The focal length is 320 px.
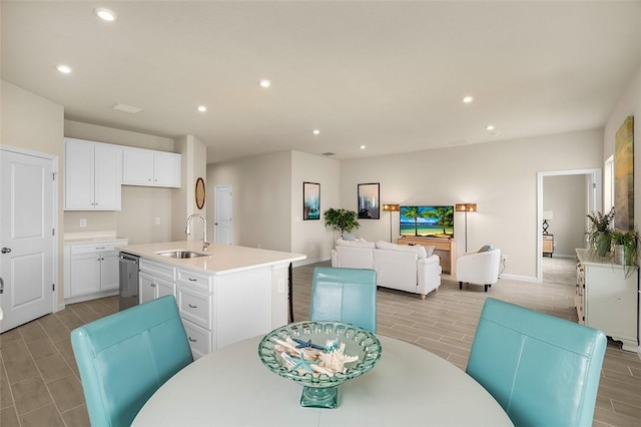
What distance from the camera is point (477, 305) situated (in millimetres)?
4555

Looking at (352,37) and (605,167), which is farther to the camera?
(605,167)

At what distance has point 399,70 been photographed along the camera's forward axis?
3.17m

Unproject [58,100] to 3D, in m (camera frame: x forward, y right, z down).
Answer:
(4.00, -3.28, -1.41)

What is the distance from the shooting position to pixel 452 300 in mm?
4824

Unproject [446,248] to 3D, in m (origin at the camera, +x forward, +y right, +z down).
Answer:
(6.72, 2.64, 0.73)

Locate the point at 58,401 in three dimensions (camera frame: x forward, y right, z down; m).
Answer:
(2.29, -1.88, 1.35)

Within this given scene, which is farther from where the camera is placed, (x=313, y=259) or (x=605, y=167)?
(x=313, y=259)

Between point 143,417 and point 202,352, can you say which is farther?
point 202,352

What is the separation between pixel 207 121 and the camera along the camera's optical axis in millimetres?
4984

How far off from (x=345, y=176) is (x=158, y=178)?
189 inches

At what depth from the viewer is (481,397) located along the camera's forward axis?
1.05 meters

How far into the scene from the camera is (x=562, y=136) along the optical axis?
5.75m

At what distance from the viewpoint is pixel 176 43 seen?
2.65 meters

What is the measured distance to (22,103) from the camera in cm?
367

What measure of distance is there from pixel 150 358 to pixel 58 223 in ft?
13.3

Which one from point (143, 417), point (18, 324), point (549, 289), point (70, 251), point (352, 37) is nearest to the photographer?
point (143, 417)

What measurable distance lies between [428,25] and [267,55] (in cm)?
136

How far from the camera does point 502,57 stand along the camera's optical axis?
288 centimetres

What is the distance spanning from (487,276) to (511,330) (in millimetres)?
4418

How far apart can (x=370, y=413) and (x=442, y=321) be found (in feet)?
10.9

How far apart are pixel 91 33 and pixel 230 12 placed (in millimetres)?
1193

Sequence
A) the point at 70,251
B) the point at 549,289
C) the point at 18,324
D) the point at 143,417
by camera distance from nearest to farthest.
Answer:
the point at 143,417 → the point at 18,324 → the point at 70,251 → the point at 549,289
